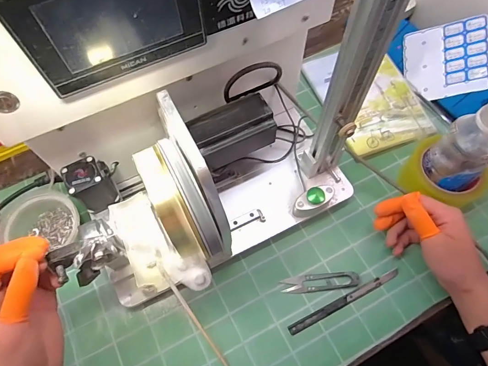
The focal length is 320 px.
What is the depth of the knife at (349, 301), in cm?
41.6
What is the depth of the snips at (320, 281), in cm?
42.4
